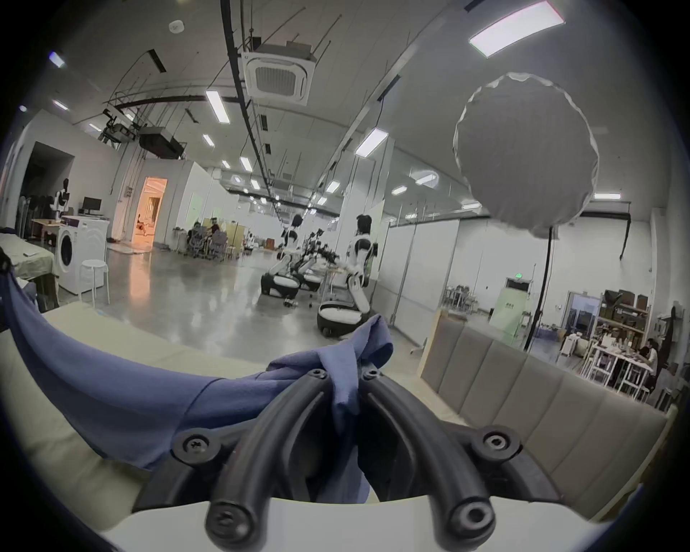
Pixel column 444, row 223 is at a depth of 99.8 in.
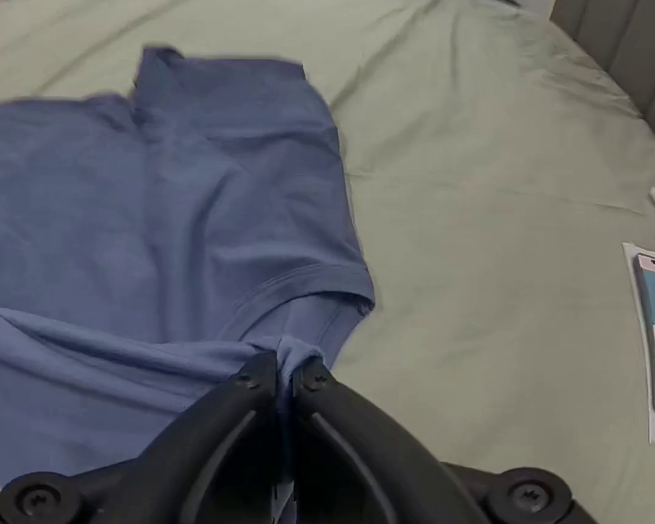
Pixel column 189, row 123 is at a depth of 10.9 in.
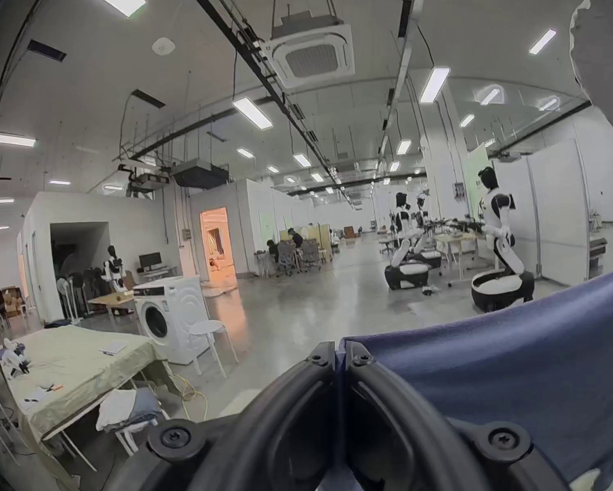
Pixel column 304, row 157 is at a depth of 290.6 in.
